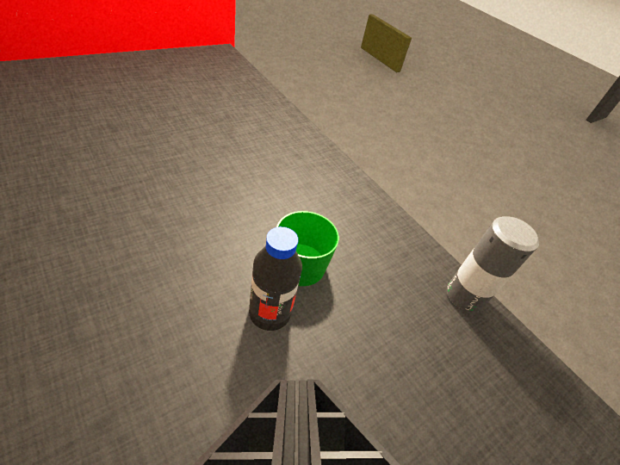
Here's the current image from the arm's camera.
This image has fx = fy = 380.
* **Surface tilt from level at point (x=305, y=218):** 87 deg
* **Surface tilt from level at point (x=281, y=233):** 0 deg
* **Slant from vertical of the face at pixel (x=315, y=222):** 3 deg
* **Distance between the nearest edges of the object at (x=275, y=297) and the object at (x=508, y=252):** 21.6 cm
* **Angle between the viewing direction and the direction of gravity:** 44 deg
